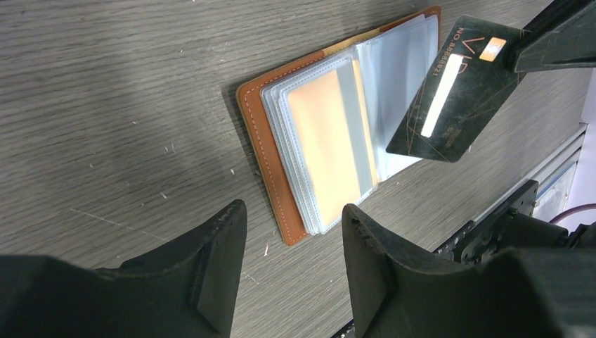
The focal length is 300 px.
Measured only along the gripper's pointing direction, how far away from the fingertips is the card holder at [296, 191]? Tell me briefly.
=> The card holder at [296, 191]: 1.7 centimetres.
